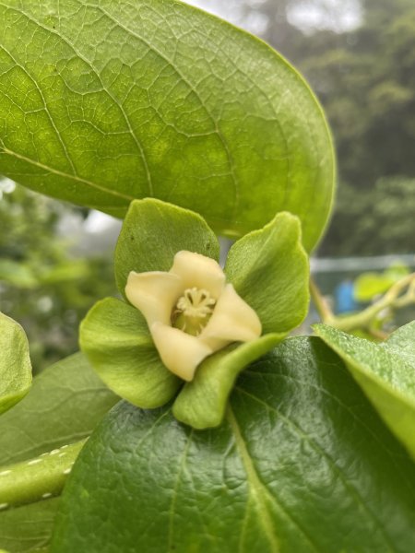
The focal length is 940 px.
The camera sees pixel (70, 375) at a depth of 8.0 in.
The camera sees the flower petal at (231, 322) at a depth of 5.6 in.
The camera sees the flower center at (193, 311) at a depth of 6.0 in.
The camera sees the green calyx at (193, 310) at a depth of 6.0 in.
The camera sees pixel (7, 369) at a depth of 6.2 in.
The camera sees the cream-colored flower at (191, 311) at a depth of 6.0 in.
